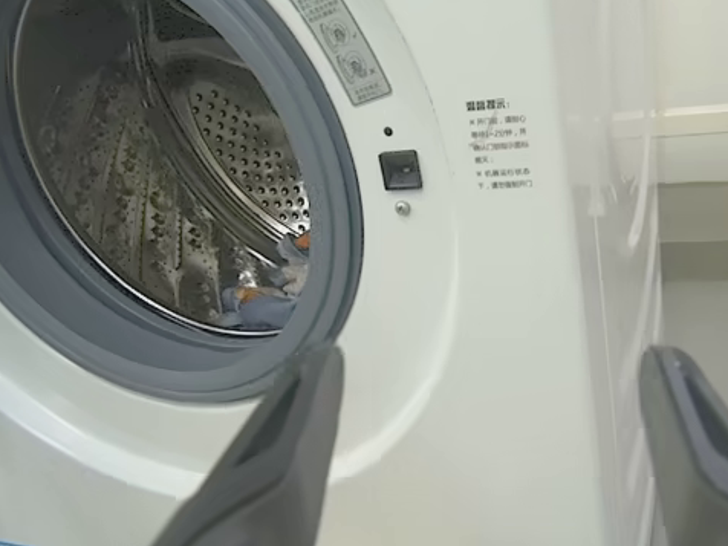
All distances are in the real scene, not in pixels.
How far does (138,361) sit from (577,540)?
1.143ft

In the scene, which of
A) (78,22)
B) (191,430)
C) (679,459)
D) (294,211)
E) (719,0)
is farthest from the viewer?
(719,0)

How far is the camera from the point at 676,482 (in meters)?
0.09

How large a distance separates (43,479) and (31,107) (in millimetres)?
310

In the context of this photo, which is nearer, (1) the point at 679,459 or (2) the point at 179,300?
(1) the point at 679,459

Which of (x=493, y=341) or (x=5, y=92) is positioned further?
(x=5, y=92)

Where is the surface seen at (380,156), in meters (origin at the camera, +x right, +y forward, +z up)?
(0.009, 0.421, 0.064)

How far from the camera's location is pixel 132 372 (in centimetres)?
59.5

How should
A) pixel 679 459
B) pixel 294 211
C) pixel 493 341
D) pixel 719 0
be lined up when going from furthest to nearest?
pixel 719 0, pixel 294 211, pixel 493 341, pixel 679 459

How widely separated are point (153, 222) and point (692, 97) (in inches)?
35.62

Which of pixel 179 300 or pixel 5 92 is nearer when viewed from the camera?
pixel 5 92

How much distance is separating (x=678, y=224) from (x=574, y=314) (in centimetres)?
94.7

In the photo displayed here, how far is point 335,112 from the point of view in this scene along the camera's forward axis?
42.7cm

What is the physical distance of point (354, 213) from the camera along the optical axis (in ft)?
1.48

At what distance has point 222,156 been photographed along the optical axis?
0.94m

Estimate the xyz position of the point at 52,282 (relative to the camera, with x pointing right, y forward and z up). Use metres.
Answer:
(-0.244, 0.628, -0.008)

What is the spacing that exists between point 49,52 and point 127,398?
0.34 m

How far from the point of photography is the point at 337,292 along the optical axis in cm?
47.6

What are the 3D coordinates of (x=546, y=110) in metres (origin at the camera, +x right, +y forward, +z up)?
(0.087, 0.356, 0.078)

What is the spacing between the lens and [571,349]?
0.41 m

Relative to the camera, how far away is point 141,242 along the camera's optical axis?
0.84m

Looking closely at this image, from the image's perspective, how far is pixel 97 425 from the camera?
636 millimetres

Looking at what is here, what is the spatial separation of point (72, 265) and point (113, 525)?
0.22 metres
